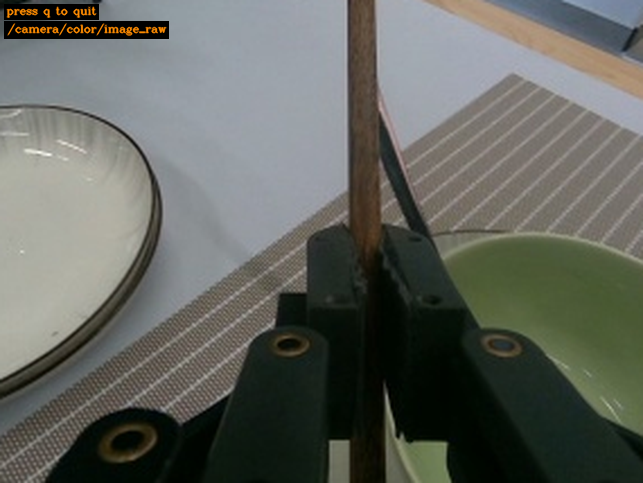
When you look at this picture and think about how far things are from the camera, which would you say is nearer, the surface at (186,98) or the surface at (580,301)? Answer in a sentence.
Of the surface at (186,98) and the surface at (580,301), the shallower in depth is the surface at (580,301).
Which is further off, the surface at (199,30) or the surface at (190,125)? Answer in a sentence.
Of the surface at (199,30) and the surface at (190,125), the one sitting further away is the surface at (199,30).
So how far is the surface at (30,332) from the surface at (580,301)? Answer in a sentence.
The vector from the surface at (30,332) to the surface at (580,301) has a length of 24cm.
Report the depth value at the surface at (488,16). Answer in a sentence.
From where the picture was taken, the surface at (488,16) is about 47cm away.
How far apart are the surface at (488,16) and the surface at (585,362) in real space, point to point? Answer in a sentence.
The segment joining the surface at (488,16) and the surface at (585,362) has a length of 38cm.
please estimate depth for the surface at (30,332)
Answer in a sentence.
The surface at (30,332) is at a depth of 22cm.
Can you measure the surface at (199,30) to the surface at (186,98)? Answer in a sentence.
In the real scene, the surface at (199,30) and the surface at (186,98) are separated by 10cm, point to point.
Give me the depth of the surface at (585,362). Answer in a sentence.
The surface at (585,362) lies at roughly 20cm from the camera.
